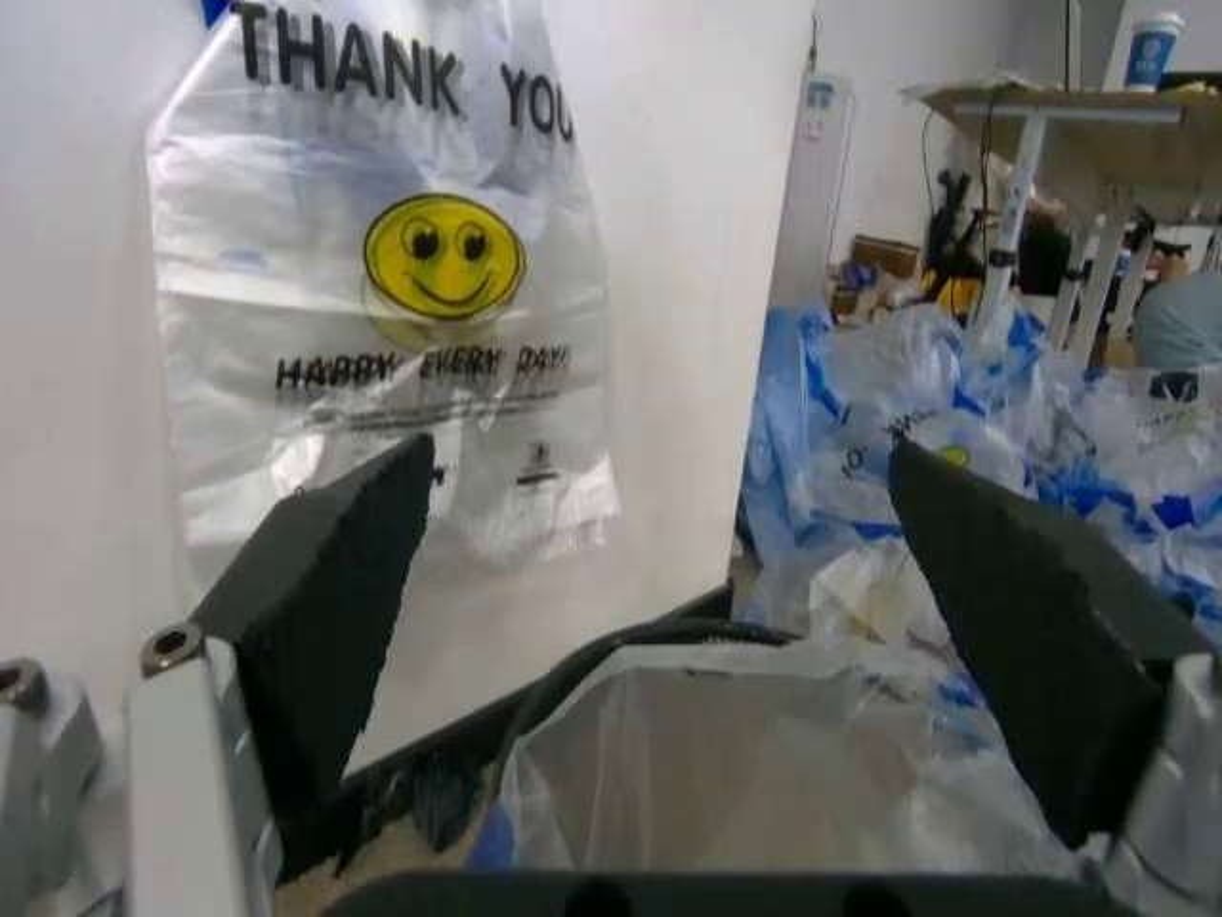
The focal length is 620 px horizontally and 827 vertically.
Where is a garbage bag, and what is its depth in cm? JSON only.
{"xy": [382, 287], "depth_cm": 38.9}
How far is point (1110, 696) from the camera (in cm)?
7.6
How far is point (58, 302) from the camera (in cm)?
32.2
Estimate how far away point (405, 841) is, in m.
0.532
